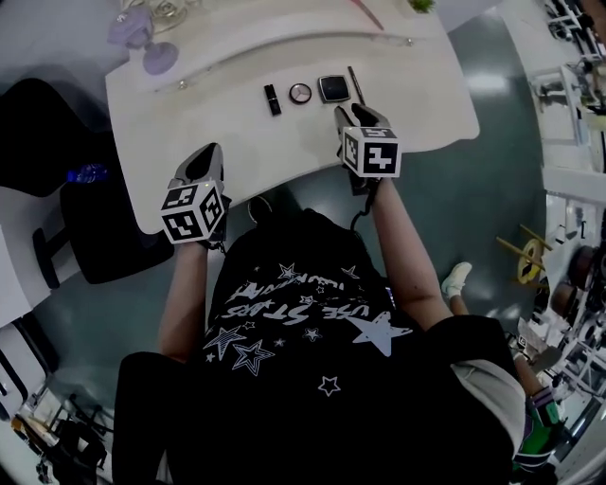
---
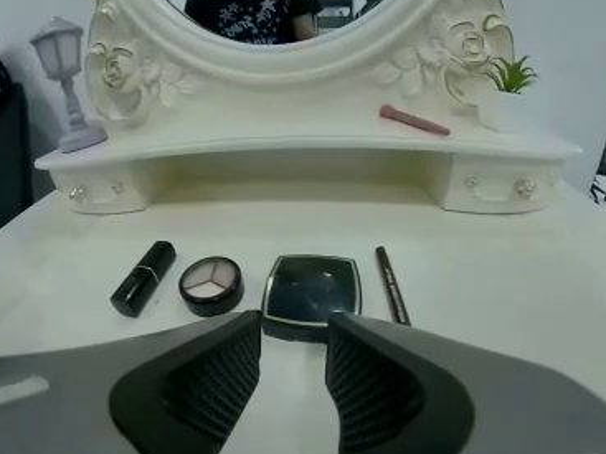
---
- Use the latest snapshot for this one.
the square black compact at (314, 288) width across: 7 centimetres.
